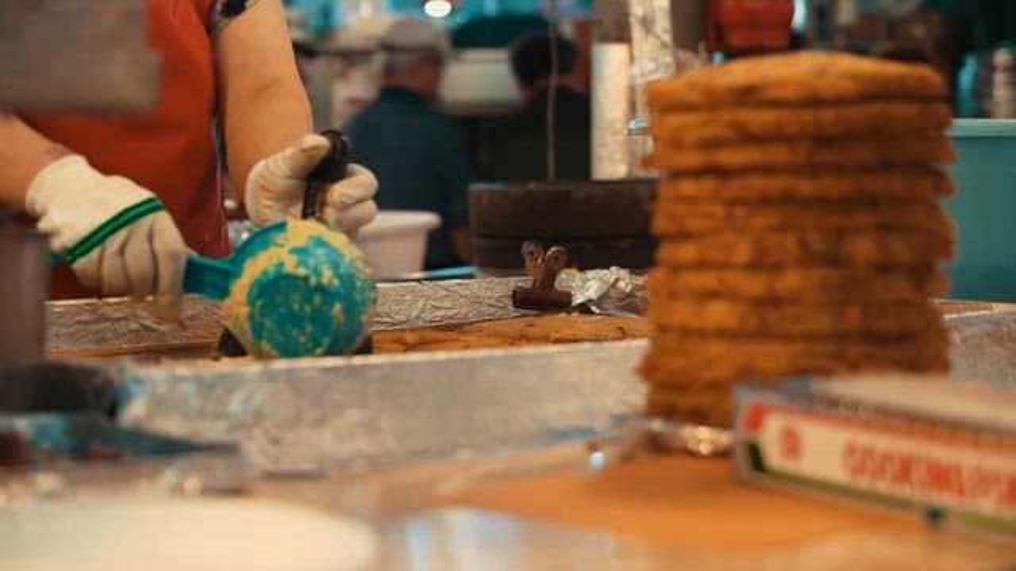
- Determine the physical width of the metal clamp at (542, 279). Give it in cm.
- About 7.4 cm
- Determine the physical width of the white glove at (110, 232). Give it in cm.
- About 10.8 cm
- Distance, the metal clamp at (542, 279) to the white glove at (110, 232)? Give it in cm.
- About 64.3 cm
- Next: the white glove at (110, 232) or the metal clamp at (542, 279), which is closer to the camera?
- The white glove
